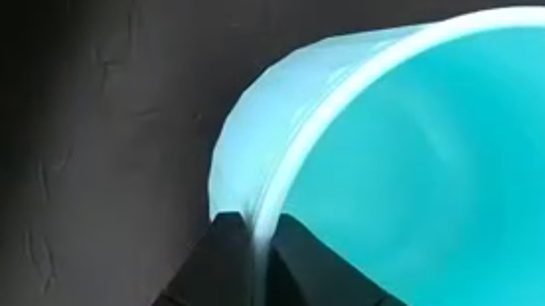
Can you tell if the point at x=352, y=231 is more than 330 mm away from the camera? True or false?
Answer:
False.
is the point at x=172, y=154 nearer to camera compared to the point at x=449, y=247
True or false?
Answer:
False.
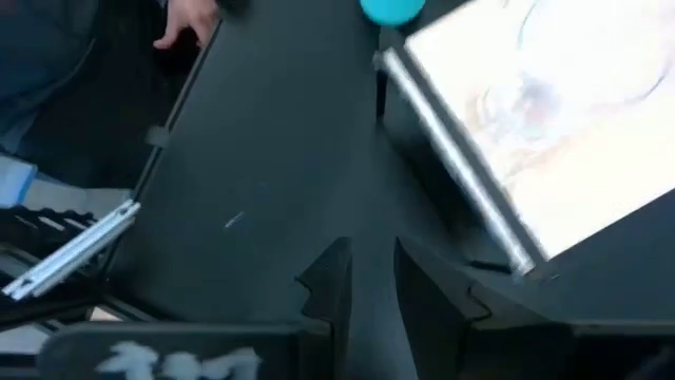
Can you tell if the point at x=614, y=296 is more than 170 mm away from the camera? True or false?
Answer:
True.
is the point at x=326, y=122 nearer to camera compared to the point at x=490, y=150
True or false?
Answer:
False.
